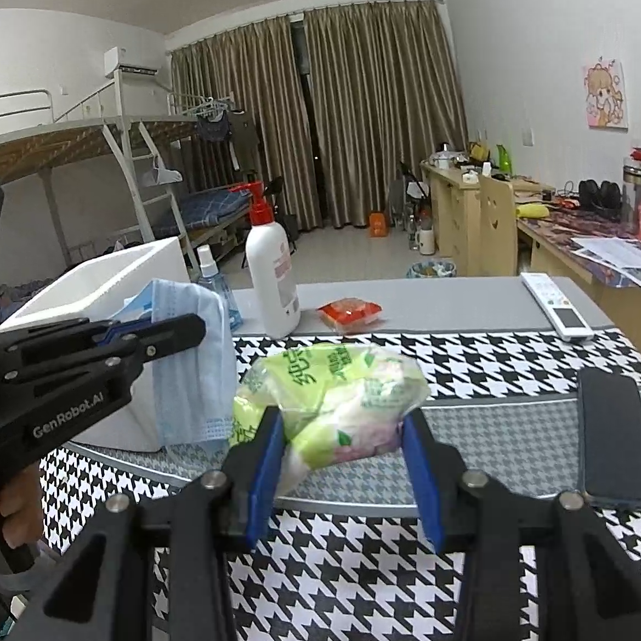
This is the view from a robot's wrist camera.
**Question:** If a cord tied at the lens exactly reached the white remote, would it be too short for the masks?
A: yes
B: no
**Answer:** B: no

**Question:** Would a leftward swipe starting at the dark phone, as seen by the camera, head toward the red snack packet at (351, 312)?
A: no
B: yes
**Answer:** B: yes

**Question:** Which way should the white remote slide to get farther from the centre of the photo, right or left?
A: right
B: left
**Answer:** A: right

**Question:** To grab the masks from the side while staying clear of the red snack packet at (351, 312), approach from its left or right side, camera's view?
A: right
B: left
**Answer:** B: left

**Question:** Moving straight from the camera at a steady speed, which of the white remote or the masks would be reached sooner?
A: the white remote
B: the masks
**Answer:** B: the masks

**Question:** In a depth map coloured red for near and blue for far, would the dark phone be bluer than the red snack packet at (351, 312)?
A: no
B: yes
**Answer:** A: no

